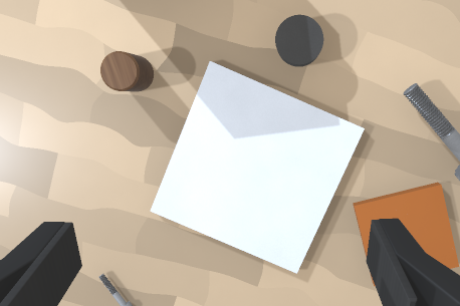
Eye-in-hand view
Shift needed to aim at the cap seen at [299, 40], excluding any forward motion, in centimetres?
3.2 cm to the right, 3.9 cm up.
How far must I push the gripper forward so the fingertips line up with the tile seen at [255, 168], in centimetres?
About 12.3 cm.
How should I move, left or right, to get my gripper in line with the cylinder seen at [127, 71]?
Left.
